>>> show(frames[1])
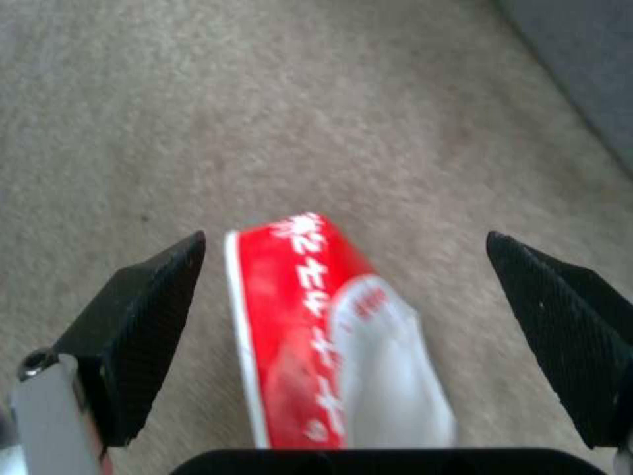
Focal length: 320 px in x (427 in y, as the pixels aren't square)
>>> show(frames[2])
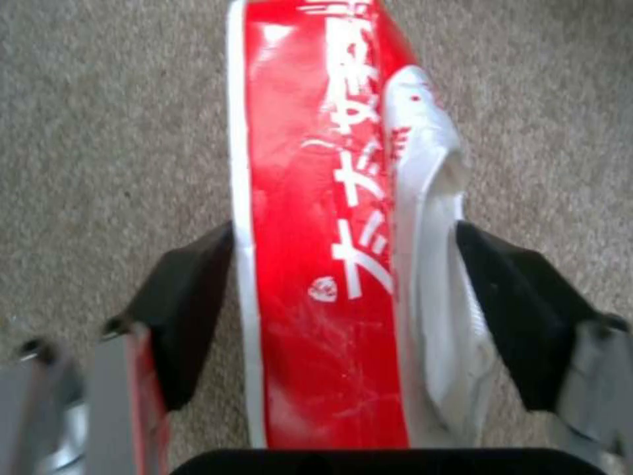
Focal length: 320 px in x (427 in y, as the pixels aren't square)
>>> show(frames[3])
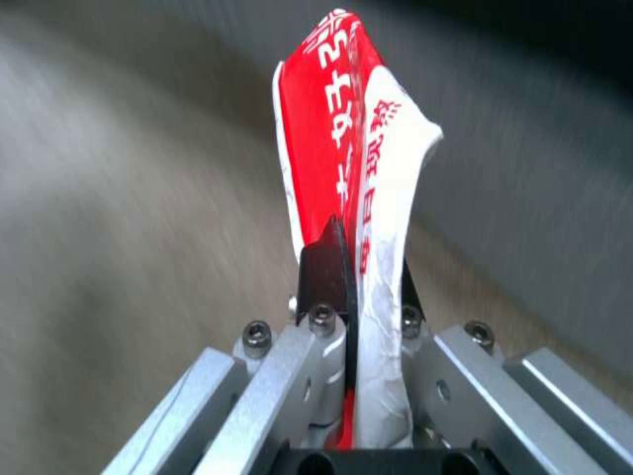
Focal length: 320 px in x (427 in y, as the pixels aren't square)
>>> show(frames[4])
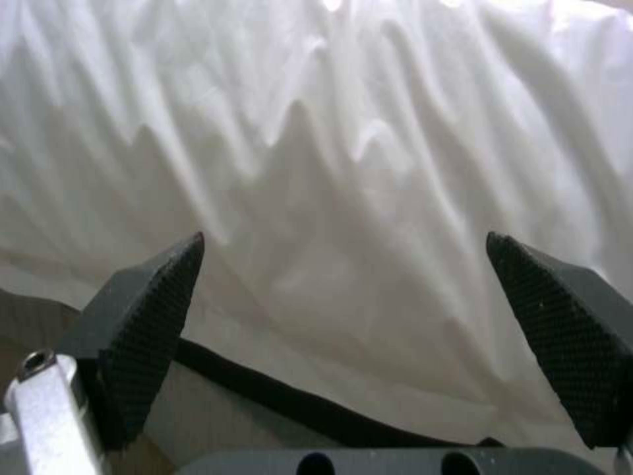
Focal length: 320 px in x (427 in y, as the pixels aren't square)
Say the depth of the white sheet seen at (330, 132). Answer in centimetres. 21.6 centimetres
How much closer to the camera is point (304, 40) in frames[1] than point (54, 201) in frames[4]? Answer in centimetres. 6.6 centimetres
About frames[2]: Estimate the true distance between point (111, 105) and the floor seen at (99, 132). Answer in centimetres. 1.2 centimetres
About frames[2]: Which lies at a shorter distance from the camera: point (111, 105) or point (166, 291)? point (166, 291)
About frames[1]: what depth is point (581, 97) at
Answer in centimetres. 21.7 centimetres
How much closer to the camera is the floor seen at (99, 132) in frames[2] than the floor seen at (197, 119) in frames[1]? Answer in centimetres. 6.1 centimetres
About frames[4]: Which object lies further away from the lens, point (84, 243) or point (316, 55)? point (84, 243)
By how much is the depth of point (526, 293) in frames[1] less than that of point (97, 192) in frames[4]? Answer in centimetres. 17.9 centimetres
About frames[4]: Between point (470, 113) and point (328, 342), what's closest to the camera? point (470, 113)
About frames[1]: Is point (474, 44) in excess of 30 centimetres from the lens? no
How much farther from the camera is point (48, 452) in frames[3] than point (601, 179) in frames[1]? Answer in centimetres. 15.7 centimetres
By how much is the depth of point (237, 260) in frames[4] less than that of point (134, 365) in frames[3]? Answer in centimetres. 14.9 centimetres
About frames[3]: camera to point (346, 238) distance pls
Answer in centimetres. 12.2 centimetres
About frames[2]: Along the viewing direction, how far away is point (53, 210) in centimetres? 15.2 centimetres
